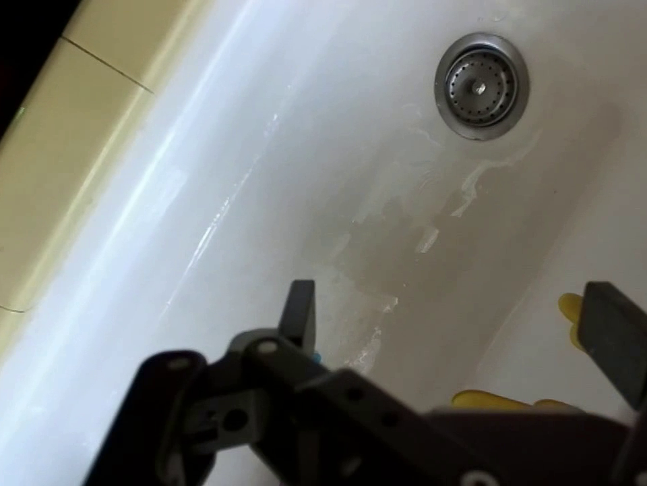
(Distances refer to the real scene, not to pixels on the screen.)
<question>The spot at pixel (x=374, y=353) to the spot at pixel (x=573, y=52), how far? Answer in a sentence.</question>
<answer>They're about 0.401m apart.</answer>
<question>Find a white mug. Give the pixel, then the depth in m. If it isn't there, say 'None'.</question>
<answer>None</answer>
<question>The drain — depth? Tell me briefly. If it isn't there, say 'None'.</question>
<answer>0.538m, roughly.</answer>
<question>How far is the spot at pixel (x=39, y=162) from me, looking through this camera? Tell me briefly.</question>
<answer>0.292m or so.</answer>
